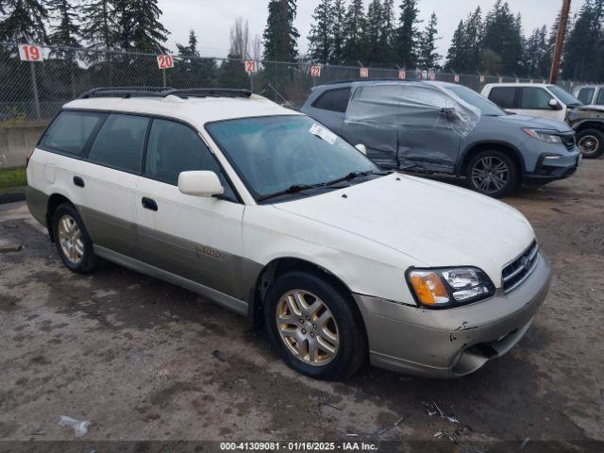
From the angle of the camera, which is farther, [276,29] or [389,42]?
[389,42]

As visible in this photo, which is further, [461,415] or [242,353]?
[242,353]

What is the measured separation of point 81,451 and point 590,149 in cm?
1376

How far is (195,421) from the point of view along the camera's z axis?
8.62ft

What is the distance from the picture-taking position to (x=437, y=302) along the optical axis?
249cm

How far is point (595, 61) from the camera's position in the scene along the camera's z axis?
7806 cm

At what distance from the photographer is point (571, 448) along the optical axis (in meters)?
2.45

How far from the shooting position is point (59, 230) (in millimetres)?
4754

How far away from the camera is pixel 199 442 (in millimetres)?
2477

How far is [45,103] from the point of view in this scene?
10.8 m

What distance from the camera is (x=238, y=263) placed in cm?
318

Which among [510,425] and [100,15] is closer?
[510,425]

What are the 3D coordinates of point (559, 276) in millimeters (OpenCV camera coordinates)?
(2483, 478, 4680)

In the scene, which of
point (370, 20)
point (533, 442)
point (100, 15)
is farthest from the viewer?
point (370, 20)

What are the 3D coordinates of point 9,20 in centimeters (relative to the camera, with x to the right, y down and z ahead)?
(-1638, -1157, 2719)

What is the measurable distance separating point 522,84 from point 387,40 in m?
54.3

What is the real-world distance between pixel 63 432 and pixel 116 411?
0.90 feet

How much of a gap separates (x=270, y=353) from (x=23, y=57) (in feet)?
31.4

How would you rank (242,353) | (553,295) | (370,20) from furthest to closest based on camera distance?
(370,20), (553,295), (242,353)

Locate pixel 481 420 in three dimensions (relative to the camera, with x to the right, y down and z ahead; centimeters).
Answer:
(98, 106, 265)

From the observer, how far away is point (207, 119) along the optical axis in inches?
139

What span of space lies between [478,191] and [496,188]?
28 centimetres

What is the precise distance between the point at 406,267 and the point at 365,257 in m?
0.22
